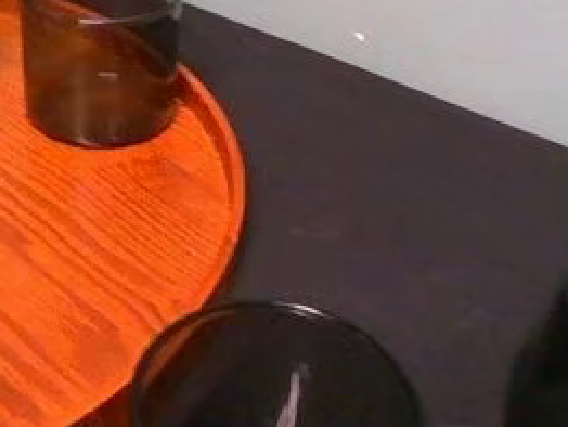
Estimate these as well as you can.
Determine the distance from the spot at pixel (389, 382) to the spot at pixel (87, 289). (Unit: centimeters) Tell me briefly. 12.4 centimetres
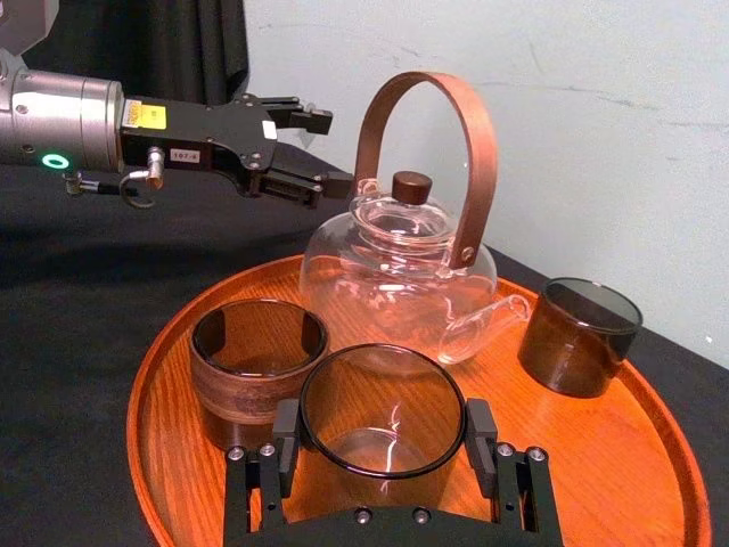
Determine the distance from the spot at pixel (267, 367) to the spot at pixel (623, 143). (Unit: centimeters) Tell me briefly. 37.0 centimetres
